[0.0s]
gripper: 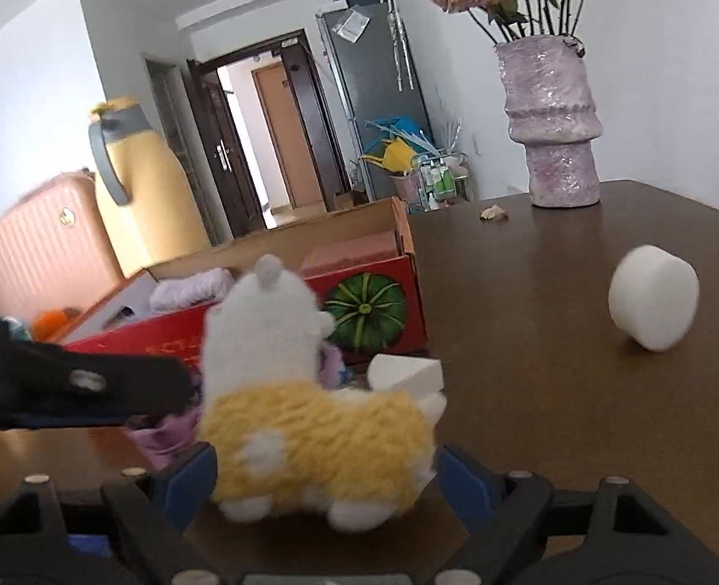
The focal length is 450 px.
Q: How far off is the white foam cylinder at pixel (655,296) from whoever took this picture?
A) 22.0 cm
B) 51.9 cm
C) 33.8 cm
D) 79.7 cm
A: A
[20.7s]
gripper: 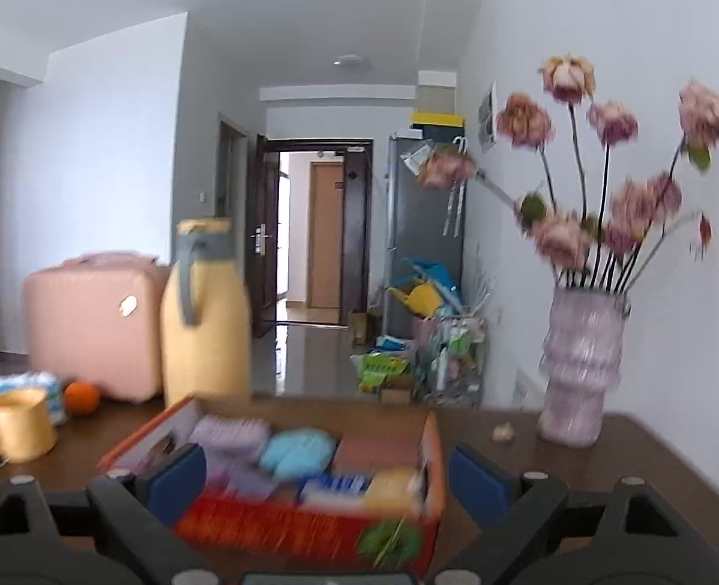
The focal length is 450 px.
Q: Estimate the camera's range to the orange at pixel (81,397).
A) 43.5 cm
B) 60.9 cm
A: B
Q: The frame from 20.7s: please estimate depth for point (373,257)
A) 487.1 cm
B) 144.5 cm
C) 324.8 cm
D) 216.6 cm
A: A
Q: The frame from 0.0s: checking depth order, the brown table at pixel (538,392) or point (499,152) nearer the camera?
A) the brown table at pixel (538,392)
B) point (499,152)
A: A
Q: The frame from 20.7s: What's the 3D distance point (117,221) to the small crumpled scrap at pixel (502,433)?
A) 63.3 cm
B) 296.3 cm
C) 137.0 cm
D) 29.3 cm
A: B
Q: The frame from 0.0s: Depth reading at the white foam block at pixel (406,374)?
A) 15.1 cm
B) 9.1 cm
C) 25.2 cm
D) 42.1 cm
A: C
